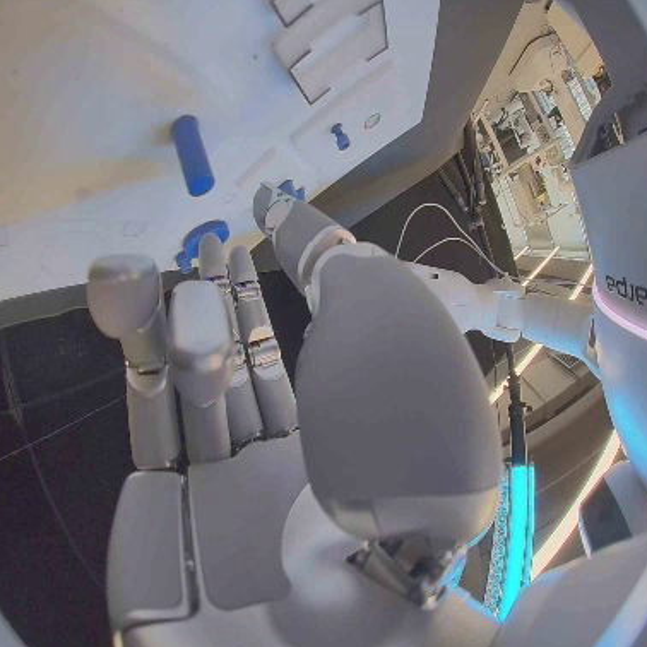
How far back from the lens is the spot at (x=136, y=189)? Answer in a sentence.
The distance from the camera to the spot at (x=136, y=189) is 12.9 cm.
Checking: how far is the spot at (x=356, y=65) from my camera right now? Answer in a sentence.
The camera is separated from the spot at (x=356, y=65) by 11.9 cm.
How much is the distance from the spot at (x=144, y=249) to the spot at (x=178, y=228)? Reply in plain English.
Straight-line distance, the spot at (x=144, y=249) to the spot at (x=178, y=228): 4.4 cm.
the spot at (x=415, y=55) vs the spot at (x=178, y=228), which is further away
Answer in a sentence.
When the spot at (x=415, y=55) and the spot at (x=178, y=228) are compared by camera distance, the farther is the spot at (x=178, y=228).
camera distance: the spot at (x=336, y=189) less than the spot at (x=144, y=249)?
No.
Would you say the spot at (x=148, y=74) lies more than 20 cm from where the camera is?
No.
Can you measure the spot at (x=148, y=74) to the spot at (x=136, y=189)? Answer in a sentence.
Going straight from the spot at (x=148, y=74) to the spot at (x=136, y=189) covers 8.4 cm.
